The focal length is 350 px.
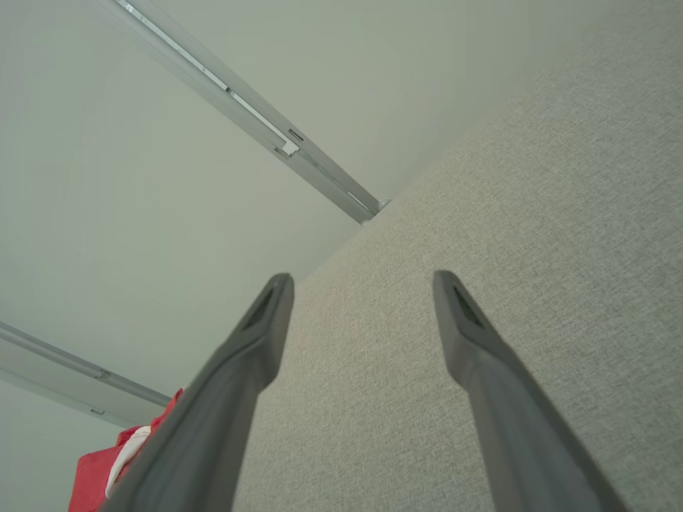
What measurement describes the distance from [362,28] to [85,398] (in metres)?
1.312

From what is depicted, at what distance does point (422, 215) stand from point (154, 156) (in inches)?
25.96

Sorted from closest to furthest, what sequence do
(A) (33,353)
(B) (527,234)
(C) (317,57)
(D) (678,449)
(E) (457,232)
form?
(D) (678,449) < (B) (527,234) < (E) (457,232) < (C) (317,57) < (A) (33,353)

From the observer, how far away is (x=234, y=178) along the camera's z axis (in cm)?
79.5

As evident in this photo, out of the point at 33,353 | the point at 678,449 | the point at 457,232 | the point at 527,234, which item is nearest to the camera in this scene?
the point at 678,449

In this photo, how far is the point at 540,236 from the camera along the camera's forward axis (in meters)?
0.237

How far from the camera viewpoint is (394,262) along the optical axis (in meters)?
0.358

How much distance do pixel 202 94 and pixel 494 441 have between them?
787mm

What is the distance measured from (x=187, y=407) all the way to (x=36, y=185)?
40.72 inches

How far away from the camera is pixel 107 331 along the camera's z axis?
107.2cm

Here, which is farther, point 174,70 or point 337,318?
point 174,70

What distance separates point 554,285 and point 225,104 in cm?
69.6

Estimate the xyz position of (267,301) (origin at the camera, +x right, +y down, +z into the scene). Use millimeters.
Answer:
(-20, 13, 97)

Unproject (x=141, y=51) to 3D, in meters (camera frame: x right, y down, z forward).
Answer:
(-0.380, -0.390, 0.661)

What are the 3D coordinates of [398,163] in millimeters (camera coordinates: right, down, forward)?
(127, -207, 779)

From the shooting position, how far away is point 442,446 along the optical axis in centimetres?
20.7

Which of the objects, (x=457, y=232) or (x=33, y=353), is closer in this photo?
(x=457, y=232)

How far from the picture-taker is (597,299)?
0.185m

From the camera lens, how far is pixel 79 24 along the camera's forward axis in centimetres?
63.6

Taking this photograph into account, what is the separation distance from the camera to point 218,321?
1041 mm

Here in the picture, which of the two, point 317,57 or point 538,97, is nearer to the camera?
point 538,97

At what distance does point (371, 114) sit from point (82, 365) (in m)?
1.190

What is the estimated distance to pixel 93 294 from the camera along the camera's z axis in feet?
3.255
